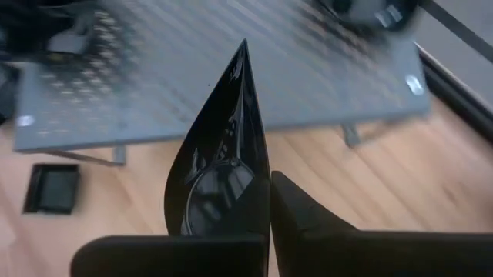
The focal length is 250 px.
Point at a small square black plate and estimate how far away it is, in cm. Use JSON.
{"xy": [54, 181], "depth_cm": 31.2}
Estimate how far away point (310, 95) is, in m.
0.185
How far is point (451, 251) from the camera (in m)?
0.034
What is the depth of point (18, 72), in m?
0.339
